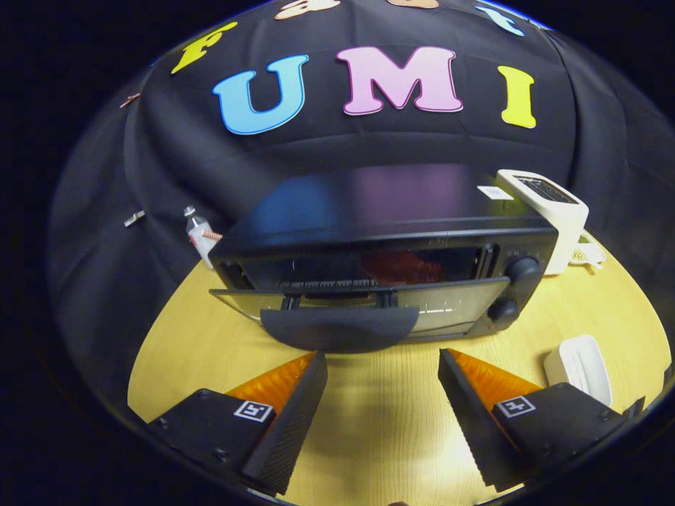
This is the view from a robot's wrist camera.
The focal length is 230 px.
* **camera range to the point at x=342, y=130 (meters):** 0.578
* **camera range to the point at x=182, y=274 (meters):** 0.788
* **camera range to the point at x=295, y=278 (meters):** 0.344
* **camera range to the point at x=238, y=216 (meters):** 0.755
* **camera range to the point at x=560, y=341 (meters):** 0.181
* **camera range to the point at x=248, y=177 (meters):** 0.675
